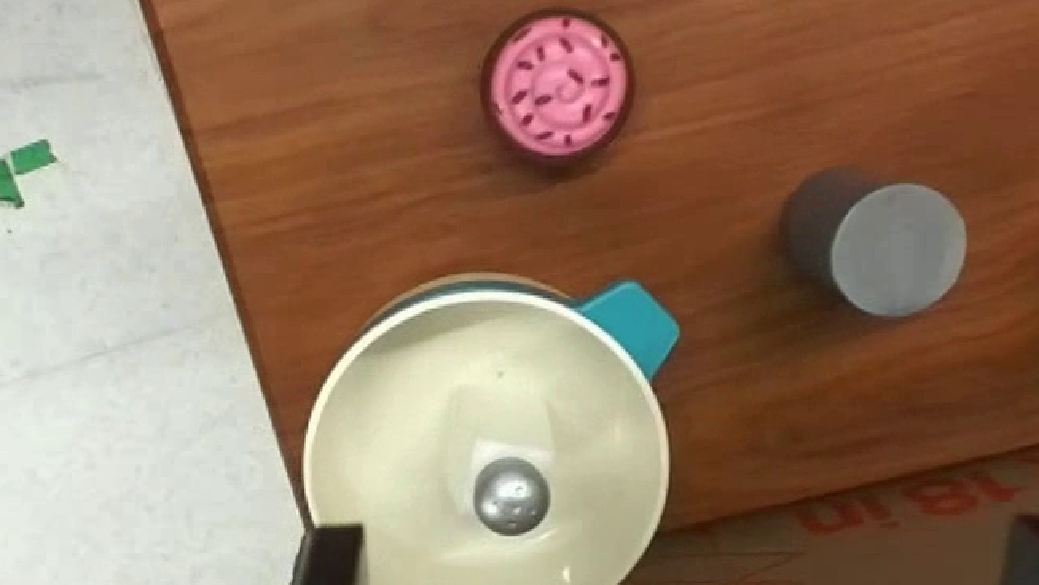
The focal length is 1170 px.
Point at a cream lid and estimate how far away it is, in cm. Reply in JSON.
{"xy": [482, 391], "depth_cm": 42.4}
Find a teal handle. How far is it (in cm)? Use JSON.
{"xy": [635, 327], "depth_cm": 38.8}
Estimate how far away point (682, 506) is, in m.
0.464
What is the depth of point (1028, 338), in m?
0.444
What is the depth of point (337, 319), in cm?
44.4
